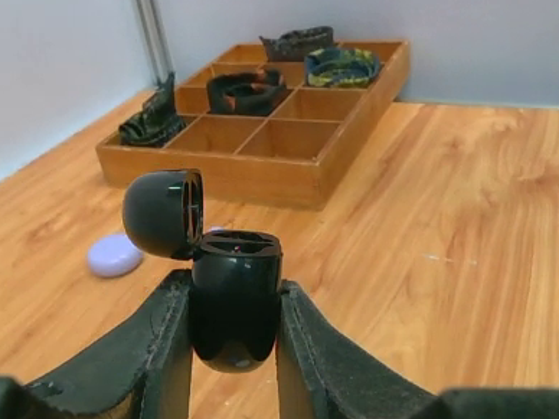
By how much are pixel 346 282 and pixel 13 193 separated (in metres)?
0.431

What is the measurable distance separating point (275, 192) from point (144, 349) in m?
0.449

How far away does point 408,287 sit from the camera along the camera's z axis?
1.394 feet

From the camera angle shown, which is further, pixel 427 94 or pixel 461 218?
pixel 427 94

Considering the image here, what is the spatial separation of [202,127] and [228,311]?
0.530m

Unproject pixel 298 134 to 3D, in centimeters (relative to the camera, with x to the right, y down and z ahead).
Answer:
(1.9, -7.8, 59.4)

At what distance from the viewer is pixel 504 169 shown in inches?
21.55

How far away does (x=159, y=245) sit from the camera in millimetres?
126

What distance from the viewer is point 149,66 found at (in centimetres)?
95.4

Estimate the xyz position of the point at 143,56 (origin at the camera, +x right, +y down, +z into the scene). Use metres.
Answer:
(-0.231, -0.258, 0.939)

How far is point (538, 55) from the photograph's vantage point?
2.327 ft

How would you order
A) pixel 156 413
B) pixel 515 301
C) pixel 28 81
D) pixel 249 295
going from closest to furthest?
pixel 156 413
pixel 249 295
pixel 515 301
pixel 28 81

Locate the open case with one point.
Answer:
(236, 313)

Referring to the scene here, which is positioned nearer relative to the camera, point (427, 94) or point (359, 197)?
point (359, 197)

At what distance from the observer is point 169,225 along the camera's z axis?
124mm

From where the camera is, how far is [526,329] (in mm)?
376

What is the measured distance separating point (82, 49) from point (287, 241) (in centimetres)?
51.5

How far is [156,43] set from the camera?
0.934 m
